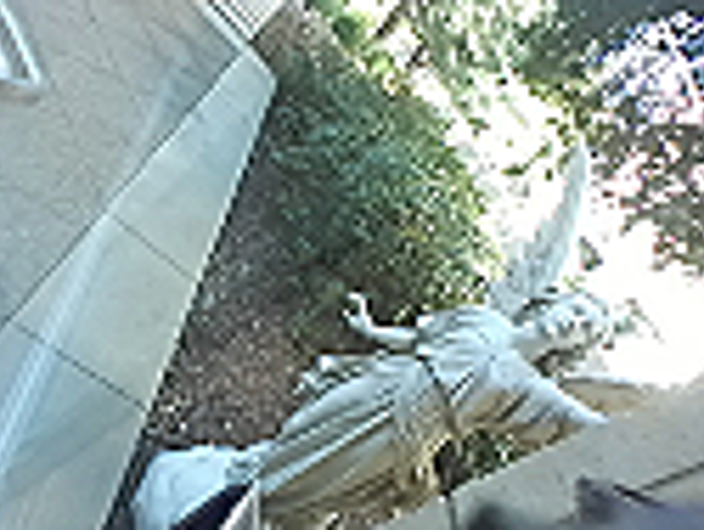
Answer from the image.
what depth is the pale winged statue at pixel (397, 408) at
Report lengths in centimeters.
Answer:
111.5 centimeters.
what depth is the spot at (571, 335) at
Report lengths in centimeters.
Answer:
117.3 centimeters.
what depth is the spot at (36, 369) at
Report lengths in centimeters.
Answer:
132.2 centimeters.
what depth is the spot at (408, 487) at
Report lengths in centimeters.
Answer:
116.1 centimeters.
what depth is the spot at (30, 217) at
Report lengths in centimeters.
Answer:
149.8 centimeters.
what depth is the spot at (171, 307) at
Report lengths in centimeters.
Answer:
186.6 centimeters.
